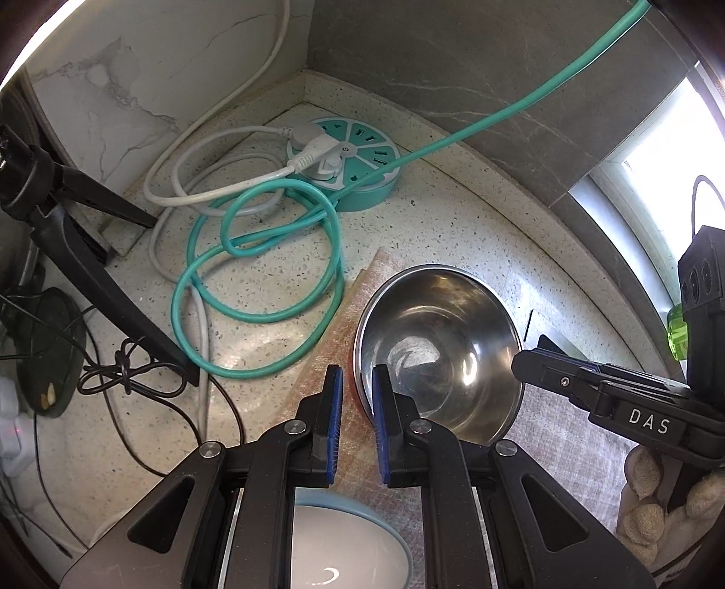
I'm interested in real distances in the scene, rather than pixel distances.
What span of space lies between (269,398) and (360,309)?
9.5 cm

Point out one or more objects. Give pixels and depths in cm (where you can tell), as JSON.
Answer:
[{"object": "teal cable", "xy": [254, 281]}, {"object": "round teal power strip", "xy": [349, 168], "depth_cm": 23.9}, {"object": "white cable", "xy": [178, 178]}, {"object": "pale blue bowl", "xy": [345, 544]}, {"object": "black tripod leg", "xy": [100, 290]}]

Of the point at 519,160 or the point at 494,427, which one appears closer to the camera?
the point at 494,427

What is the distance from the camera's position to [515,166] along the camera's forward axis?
0.255 m

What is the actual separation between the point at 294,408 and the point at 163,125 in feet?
0.829

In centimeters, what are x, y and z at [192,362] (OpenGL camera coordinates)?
(-12.0, -4.6, -17.5)

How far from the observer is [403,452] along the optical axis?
0.231ft

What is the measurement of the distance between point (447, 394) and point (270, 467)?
130mm

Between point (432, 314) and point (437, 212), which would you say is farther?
point (437, 212)

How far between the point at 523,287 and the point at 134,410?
40.6cm

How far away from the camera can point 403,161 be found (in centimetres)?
19.9

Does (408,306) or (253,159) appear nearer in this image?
(408,306)

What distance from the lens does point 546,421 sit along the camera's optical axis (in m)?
0.199

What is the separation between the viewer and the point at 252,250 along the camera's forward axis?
207 millimetres

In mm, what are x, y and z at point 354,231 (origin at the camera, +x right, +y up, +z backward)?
(-3, 63, -252)

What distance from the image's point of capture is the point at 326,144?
0.647ft

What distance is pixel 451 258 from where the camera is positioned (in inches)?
10.47

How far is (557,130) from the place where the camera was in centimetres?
18.7
